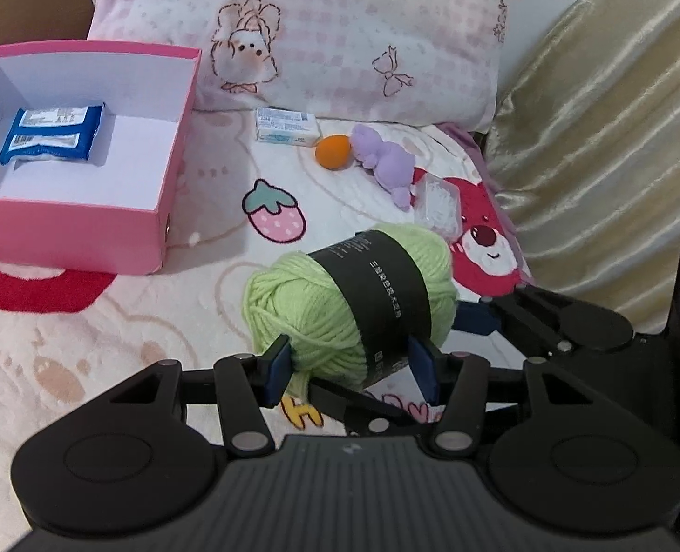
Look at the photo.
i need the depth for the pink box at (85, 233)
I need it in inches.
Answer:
I'd estimate 7.9 inches.
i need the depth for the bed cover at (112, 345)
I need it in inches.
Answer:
I'd estimate 9.5 inches.
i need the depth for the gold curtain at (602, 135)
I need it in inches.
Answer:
I'd estimate 23.0 inches.
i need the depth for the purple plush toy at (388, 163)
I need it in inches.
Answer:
I'd estimate 16.4 inches.
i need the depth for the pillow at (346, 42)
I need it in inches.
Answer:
I'd estimate 14.9 inches.
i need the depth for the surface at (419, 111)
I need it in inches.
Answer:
I'd estimate 19.2 inches.
